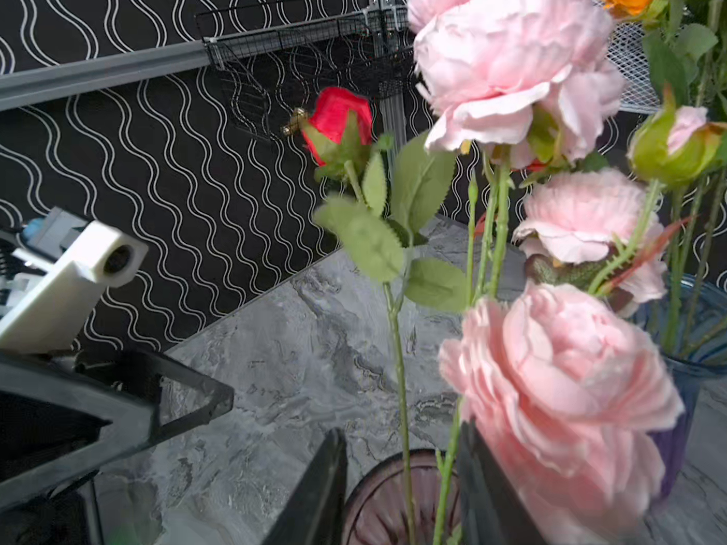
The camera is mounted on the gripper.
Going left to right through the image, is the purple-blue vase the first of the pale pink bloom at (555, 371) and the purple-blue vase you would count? no
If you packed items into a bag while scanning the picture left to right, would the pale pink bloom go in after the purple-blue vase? no
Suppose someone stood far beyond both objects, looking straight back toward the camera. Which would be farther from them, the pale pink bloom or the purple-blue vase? the pale pink bloom
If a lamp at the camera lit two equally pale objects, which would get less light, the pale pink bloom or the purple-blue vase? the purple-blue vase
